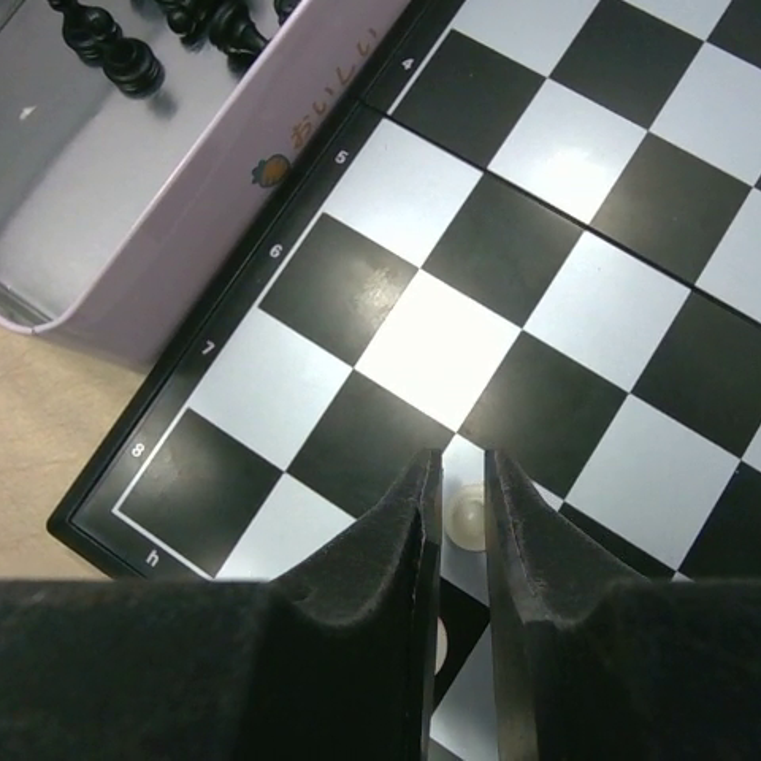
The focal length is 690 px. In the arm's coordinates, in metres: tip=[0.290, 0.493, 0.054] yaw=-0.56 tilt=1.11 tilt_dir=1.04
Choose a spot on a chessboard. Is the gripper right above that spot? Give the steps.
Chessboard: pixel (692, 246)
Spot straight below the gripper: (468, 472)
Error right in the image ~ 0.059 m
Error up in the image ~ 0.057 m
Image right, in the arm's axes = (cos(yaw), sin(yaw)) = (cos(-0.56), sin(-0.56)) = (0.847, -0.531)
Image up, in the arm's axes = (-sin(yaw), cos(yaw)) = (0.531, 0.847)
Move = error right * image right + error up * image up = 0.059 * (0.847, -0.531) + 0.057 * (0.531, 0.847) = (0.080, 0.017) m
Goal = tip + move = (0.290, 0.493) + (0.080, 0.017) = (0.370, 0.510) m
Distance to move = sqrt(0.080**2 + 0.017**2) = 0.082 m
Lined up (within 0.02 m)? 0.082 >= 0.02, so no
